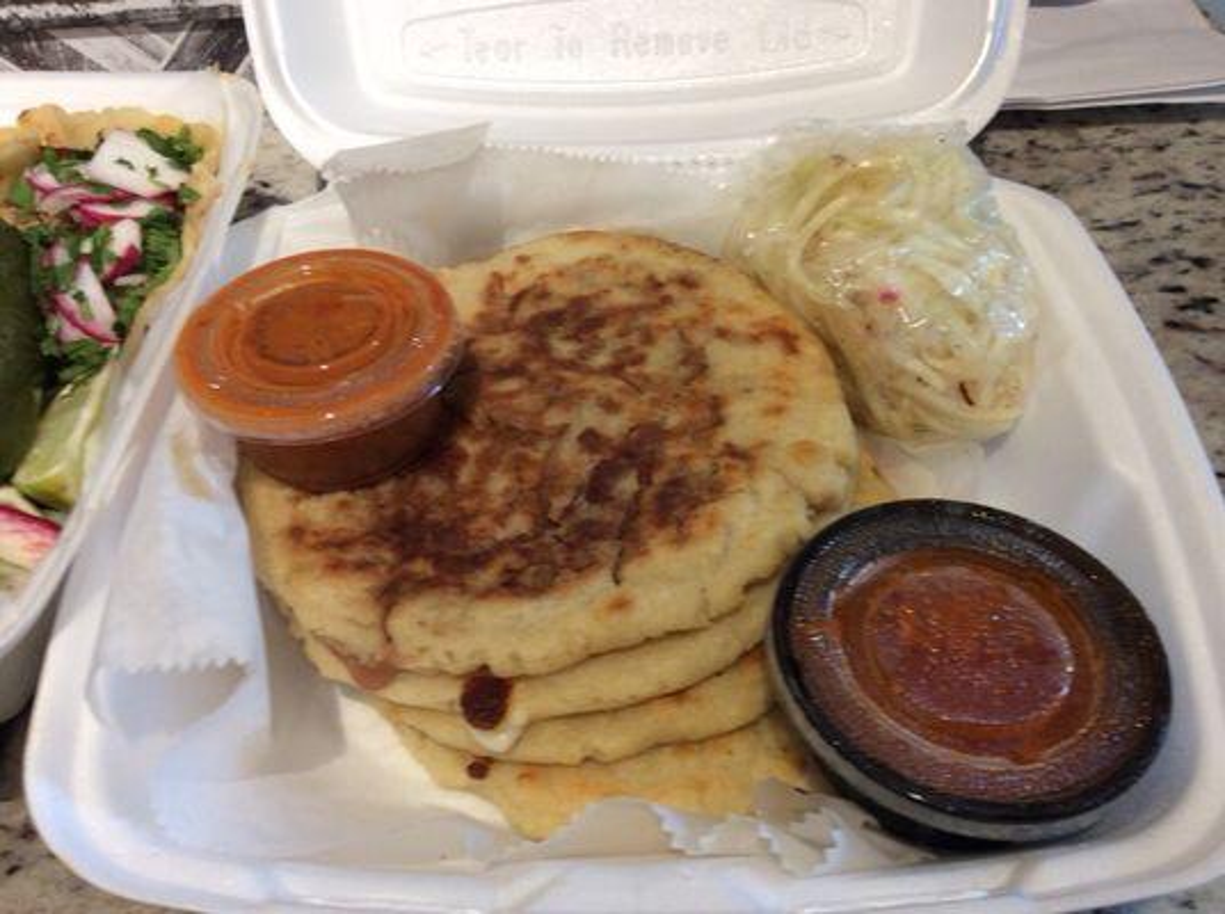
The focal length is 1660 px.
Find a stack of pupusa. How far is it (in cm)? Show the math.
Position in the image: (581, 535)
Opposite edges: (439, 778), (737, 275)
Span in the image = sqrt((737 - 439)**2 + (778 - 275)**2) = 585 px
True span ~ 13.0 cm
Distance = focal length * true span / span in the image = 1660 * 13.0 / 585 = 36.9 cm
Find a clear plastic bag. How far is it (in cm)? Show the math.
Position in the image: (897, 275)
Opposite edges: (789, 135), (1011, 426)
Span in the image = sqrt((1011 - 789)**2 + (426 - 135)**2) = 366 px
True span ~ 9.4 cm
Distance = focal length * true span / span in the image = 1660 * 9.4 / 366 = 42.6 cm
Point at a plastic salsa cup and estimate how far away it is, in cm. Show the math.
Position in the image: (323, 364)
Opposite edges: (179, 380), (462, 350)
Span in the image = sqrt((462 - 179)**2 + (380 - 350)**2) = 285 px
True span ~ 6.4 cm
Distance = focal length * true span / span in the image = 1660 * 6.4 / 285 = 37.3 cm
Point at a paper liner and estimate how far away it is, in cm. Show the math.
Position in the image: (257, 672)
Opposite edges: (325, 858), (476, 131)
Span in the image = sqrt((476 - 325)**2 + (858 - 131)**2) = 743 px
True span ~ 16.4 cm
Distance = focal length * true span / span in the image = 1660 * 16.4 / 743 = 36.6 cm
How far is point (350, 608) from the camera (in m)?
0.362
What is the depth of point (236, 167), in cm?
46.2
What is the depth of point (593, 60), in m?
0.501
